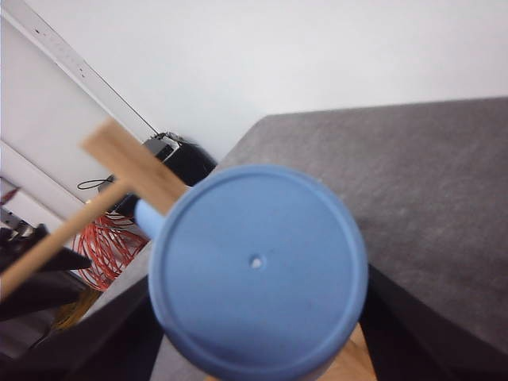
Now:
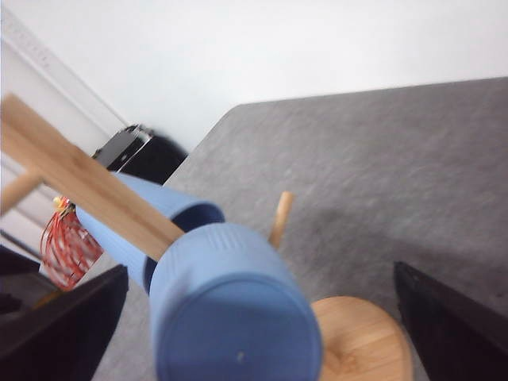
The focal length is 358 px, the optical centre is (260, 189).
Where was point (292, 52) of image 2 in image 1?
[324, 67]
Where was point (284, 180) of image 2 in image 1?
hidden
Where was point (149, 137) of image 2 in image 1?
[179, 144]
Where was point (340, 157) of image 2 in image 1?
[370, 168]
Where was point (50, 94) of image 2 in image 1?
[85, 103]
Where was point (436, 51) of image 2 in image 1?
[467, 68]
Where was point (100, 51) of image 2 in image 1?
[135, 64]
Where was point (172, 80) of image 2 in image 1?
[204, 91]
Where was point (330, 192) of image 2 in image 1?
[361, 202]
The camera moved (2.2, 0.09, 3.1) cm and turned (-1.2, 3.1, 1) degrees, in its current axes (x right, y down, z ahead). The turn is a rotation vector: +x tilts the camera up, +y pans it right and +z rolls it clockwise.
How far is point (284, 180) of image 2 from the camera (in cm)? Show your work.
In image 1: hidden, so can't triangulate
Estimated depth ≈ 60.4 cm
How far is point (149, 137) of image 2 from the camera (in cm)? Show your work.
In image 1: (179, 144)
Lens distortion: small
Corrected for the turn = (179, 144) rotated by (1.2, -3.1, -1) degrees = (157, 137)
Parallax in x = 157 − 149 = 8 px, too small to triangulate
Estimated depth ≈ 171.4 cm
